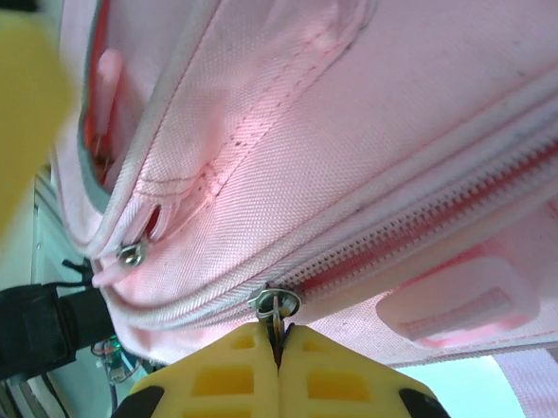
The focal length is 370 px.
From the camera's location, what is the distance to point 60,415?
0.590 metres

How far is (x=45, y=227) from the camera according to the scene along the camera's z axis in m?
0.602

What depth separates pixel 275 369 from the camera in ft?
0.226

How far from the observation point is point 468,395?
193 millimetres

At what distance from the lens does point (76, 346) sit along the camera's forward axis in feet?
1.263

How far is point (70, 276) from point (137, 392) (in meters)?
0.576

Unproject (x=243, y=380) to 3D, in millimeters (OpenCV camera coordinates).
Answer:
(-7, 33, 71)

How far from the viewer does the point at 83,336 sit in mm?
394

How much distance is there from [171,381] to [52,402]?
708mm

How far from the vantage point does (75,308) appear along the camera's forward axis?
0.396 meters

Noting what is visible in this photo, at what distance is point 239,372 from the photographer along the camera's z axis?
71mm

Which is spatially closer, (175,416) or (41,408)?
(175,416)

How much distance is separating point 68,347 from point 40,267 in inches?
13.70

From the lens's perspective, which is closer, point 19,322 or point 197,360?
point 197,360

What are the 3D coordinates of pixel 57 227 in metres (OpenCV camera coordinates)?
(-0.342, 0.029, 0.567)

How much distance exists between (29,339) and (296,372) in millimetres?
378

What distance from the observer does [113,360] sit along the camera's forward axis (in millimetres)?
453

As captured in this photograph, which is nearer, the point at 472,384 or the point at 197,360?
the point at 197,360

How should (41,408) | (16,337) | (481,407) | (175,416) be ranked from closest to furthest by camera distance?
(175,416) → (481,407) → (16,337) → (41,408)

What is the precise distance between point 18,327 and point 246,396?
0.381 meters

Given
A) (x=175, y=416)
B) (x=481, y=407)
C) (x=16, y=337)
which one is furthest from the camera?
(x=16, y=337)

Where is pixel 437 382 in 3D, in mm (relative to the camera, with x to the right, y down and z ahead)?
(87, 95, 203)

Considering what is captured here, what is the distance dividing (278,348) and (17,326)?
0.371m
